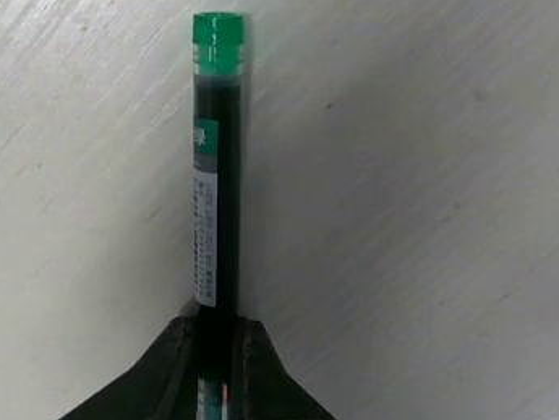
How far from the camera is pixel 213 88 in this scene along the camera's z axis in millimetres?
123

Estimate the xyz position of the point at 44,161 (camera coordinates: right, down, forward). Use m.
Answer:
(-0.048, -0.010, 0.129)

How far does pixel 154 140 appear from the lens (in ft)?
0.426

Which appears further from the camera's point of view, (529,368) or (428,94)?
(529,368)

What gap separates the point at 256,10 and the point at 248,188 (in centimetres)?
3.5

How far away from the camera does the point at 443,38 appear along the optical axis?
127mm

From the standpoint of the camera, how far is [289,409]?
0.089m

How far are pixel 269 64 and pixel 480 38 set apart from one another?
0.041m

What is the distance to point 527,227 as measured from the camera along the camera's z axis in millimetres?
144

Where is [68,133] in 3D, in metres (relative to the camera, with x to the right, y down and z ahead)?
(-0.043, -0.015, 0.128)

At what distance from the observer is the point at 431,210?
141mm

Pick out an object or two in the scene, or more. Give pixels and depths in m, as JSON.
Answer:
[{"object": "green-capped pen", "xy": [217, 175], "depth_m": 0.129}]

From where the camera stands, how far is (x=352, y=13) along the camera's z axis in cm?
12.4

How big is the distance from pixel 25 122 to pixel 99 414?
6.7 centimetres

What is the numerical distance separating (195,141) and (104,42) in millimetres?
25

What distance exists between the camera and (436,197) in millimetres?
140
